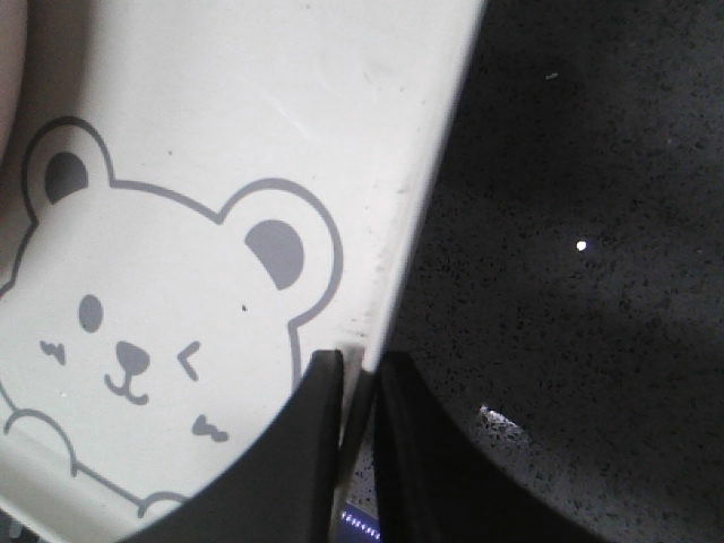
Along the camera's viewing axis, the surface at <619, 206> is 23 centimeters out.
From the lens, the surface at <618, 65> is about 23 centimeters away.
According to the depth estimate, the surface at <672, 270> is 22 centimeters from the camera.
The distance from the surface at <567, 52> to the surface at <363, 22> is 15 centimeters.
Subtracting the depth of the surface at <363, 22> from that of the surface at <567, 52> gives 12 centimeters.
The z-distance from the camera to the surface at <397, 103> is 12 centimeters.
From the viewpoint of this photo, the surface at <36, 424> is 16 centimeters away.
